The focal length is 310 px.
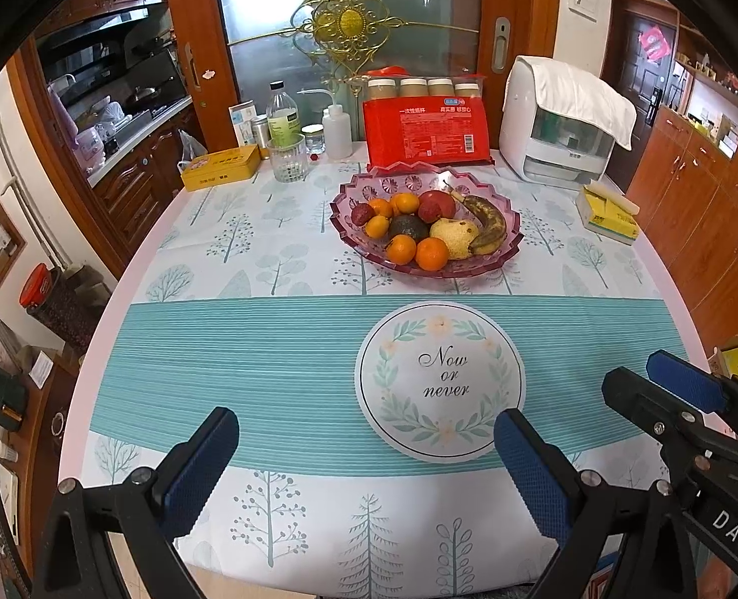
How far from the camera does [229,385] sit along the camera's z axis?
0.336 m

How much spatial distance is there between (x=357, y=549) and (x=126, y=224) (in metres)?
1.619

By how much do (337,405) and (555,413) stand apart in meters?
0.261

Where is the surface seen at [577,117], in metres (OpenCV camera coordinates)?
(0.412, -0.372, 0.428)

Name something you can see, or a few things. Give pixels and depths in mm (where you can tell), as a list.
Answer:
- red apple (443,202): 443 mm
- yellow pear (453,235): 398 mm
- browned banana (490,226): 394 mm
- pink glass bowl (354,190)
- dark avocado (408,226): 418 mm

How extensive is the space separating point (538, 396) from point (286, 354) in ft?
1.024

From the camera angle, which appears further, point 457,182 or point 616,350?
point 457,182

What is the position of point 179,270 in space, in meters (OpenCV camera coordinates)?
(-0.328, -0.057, 0.464)

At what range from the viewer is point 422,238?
1.367 ft

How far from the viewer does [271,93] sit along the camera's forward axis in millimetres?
562

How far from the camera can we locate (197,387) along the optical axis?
0.333 m

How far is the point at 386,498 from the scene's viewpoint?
25.8 cm

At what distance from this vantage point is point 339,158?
2.175 ft

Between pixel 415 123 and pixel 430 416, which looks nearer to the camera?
pixel 430 416

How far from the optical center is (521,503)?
0.242 m

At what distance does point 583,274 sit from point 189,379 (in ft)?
2.054

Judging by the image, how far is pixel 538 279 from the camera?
43.0 centimetres

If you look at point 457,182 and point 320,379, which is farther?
point 457,182
